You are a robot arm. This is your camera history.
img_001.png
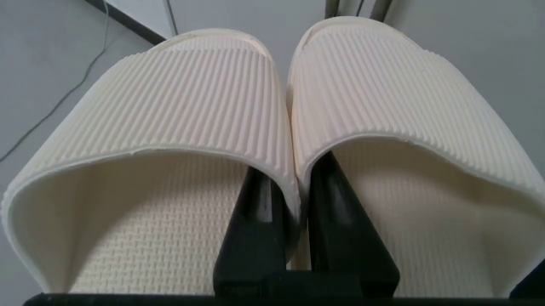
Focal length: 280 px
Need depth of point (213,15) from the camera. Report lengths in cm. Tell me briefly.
55.6 cm or so.

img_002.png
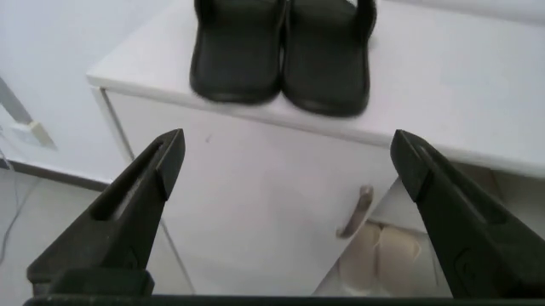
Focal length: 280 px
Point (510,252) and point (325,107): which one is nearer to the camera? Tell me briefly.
Point (510,252) is closer to the camera.

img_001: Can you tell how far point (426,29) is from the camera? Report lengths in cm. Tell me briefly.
Its depth is about 36.1 cm.

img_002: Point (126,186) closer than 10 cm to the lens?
Yep

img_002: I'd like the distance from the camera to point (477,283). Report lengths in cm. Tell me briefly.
7.5 cm.

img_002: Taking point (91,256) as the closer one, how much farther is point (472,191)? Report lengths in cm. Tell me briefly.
Approximately 2.1 cm.

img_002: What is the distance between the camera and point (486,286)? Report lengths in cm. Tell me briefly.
Estimated at 7.1 cm.

